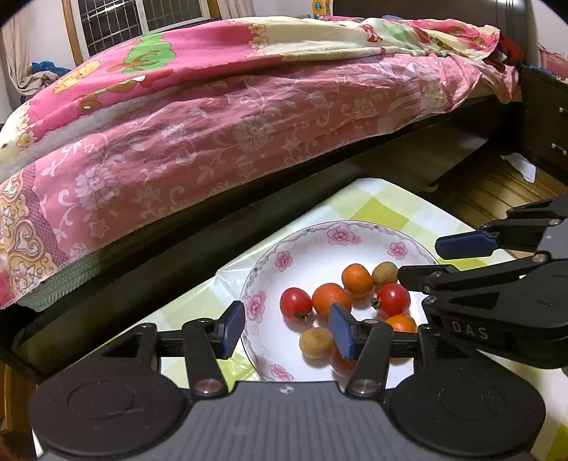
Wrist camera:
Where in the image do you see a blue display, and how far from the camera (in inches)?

No blue display in view, so I can't say.

Where in the image do you see a green-checked tablecloth, and how far from the camera (in inches)?

x=382, y=208, 12.1 inches

